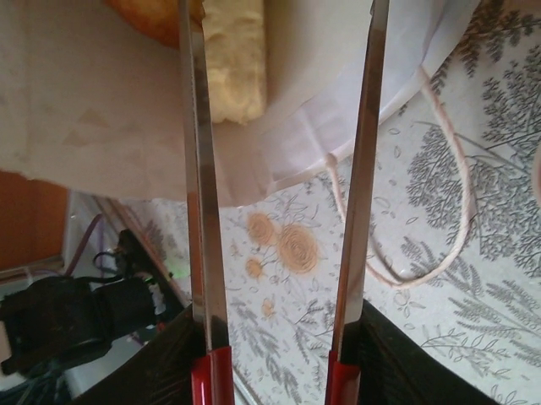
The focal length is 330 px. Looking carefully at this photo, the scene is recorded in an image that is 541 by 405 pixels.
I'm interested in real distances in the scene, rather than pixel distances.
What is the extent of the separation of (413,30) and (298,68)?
82mm

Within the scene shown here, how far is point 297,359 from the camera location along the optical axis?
273 millimetres

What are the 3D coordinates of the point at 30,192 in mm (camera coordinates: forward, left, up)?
(559, 415, 22)

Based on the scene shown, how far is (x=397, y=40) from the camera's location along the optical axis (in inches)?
6.94

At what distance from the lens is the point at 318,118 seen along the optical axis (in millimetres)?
228

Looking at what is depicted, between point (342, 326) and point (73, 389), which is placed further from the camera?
point (73, 389)

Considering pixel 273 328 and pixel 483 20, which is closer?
pixel 483 20

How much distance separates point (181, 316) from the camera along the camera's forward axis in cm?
8.0

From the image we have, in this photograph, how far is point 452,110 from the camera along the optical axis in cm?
17.3

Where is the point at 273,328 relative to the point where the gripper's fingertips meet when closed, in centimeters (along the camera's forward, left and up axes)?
(19.2, 0.1, -7.6)

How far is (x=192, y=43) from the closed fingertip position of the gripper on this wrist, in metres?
0.085

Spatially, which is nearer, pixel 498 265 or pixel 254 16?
pixel 498 265

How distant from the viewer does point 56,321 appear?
304 millimetres

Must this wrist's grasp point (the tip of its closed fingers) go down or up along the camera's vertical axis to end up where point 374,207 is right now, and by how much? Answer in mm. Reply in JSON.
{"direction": "up", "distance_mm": 31}

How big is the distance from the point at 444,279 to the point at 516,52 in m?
0.120

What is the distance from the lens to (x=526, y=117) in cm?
15.3

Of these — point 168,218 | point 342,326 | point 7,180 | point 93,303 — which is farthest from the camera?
point 7,180

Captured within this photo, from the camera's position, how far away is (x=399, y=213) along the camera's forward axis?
19.9cm

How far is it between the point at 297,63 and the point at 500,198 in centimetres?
15.1

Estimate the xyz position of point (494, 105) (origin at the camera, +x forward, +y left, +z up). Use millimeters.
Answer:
(160, -110, 49)

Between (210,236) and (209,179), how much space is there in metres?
0.015

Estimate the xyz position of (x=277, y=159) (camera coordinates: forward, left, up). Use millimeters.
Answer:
(252, -4, 35)

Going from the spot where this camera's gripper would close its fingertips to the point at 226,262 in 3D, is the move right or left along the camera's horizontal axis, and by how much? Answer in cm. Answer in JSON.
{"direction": "left", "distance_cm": 4.6}

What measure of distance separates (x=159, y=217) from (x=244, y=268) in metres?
0.151

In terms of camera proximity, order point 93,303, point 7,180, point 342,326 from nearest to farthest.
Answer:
point 342,326, point 93,303, point 7,180

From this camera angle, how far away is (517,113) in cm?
15.5
